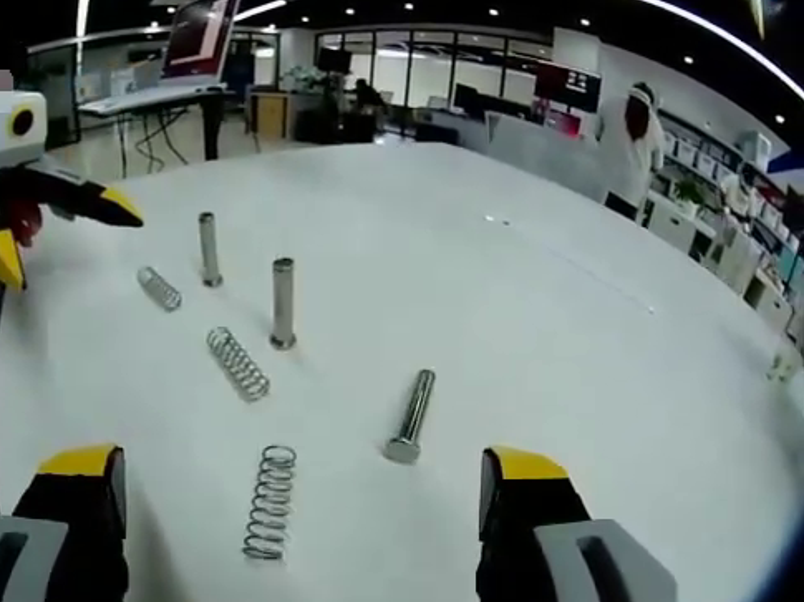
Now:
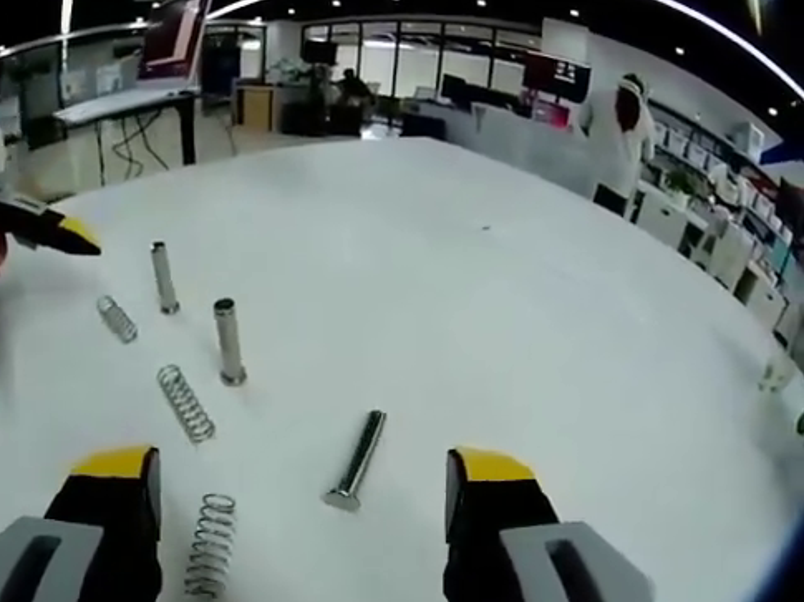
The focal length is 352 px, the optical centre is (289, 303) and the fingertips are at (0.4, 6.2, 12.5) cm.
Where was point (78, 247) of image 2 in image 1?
[120, 219]
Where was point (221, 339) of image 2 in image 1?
[275, 299]
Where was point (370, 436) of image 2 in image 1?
[422, 392]
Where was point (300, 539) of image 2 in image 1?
[361, 489]
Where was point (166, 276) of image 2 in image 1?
[212, 247]
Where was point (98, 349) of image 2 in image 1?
[139, 317]
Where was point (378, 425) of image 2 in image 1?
[428, 383]
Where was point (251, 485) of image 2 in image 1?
[308, 438]
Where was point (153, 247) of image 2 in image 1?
[200, 218]
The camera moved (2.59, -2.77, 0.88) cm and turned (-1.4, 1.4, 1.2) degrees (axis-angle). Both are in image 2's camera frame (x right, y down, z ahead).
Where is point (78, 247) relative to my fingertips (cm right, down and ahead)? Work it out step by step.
Match in image 1: (120, 219)
Lens distortion: significant, but it mostly cancels in the depth
Without the rotation = (120, 219) rotated by (1.4, -1.4, -1.2) degrees = (106, 212)
Disparity in y = 212 - 247 = -35 px
Pixels from centre = 212 - 303 = -91 px
Depth = (focal length * move down - pixels from centre * move ahead) / disparity = (352 * (-2.77) - (-91) * 0.88) / (-35) = (-975.04 - (-80.08)) / (-35) = -894.96 / (-35) = 25.6 cm
Right of the camera ≈ -17.8 cm
Down from the camera ≈ -4.7 cm
From the fingertips = (right, down, depth) - fingertips = (-17.8, -4.7, 25.6) - (0.4, 6.2, 12.5) = (-18.2, -10.9, 13.1) cm
Between the fingers? no
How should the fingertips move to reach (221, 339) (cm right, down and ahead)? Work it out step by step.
Match in image 1: (275, 299)
Lens distortion: small
Without the rotation = (275, 299) rotated by (1.4, -1.4, -1.2) degrees = (266, 291)
Disparity in y = 291 - 339 = -48 px
Pixels from centre = 291 - 303 = -12 px
Depth = (focal length * move down - pixels from centre * move ahead) / disparity = (352 * (-2.77) - (-12) * 0.88) / (-48) = (-975.04 - (-10.56)) / (-48) = -964.48 / (-48) = 20.1 cm
Right of the camera = (x - centre x) * depth / focal length = (221 - 289) * 20.1 / 352 = -3.9 cm
Down from the camera = (y - centre y) * depth / focal length = (339 - 303) * 20.1 / 352 = 2.1 cm
From the fingertips = (right, down, depth) - fingertips = (-3.9, 2.1, 20.1) - (0.4, 6.2, 12.5) = (-4.3, -4.1, 7.6) cm
Between the fingers? no
